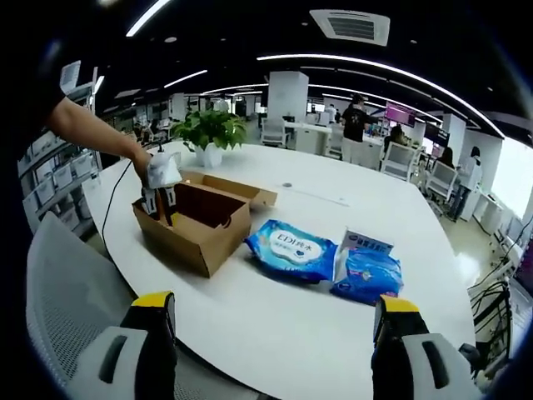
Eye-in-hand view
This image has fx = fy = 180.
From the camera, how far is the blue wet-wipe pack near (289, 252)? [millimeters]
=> 329 mm.
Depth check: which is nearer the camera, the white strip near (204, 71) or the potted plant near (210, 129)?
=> The potted plant.
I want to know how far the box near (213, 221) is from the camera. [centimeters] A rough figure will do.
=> 44 cm.
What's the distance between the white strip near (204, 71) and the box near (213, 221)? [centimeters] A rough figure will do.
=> 581 cm.
